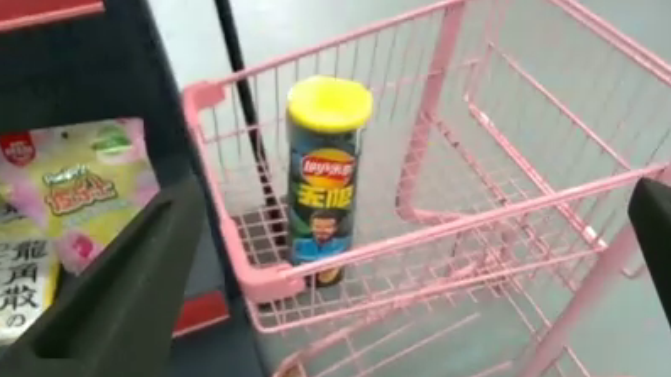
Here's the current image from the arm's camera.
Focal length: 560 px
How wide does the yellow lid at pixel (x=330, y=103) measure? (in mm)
The estimated width of the yellow lid at pixel (x=330, y=103) is 67 mm.

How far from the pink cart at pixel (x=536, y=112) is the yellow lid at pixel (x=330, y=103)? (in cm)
Measured point to point, the yellow lid at pixel (x=330, y=103) and the pink cart at pixel (x=536, y=112) are 157.5 cm apart.

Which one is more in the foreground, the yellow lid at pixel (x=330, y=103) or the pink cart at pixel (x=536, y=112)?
Depth-wise, of the yellow lid at pixel (x=330, y=103) and the pink cart at pixel (x=536, y=112), the nearer is the yellow lid.

